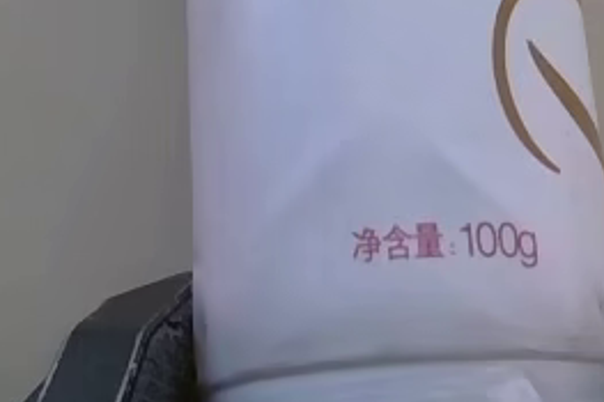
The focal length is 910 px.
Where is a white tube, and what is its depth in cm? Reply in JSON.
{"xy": [414, 345], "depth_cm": 8.1}
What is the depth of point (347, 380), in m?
0.081
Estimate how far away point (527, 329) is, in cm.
8.3
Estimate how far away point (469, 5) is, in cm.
9.2
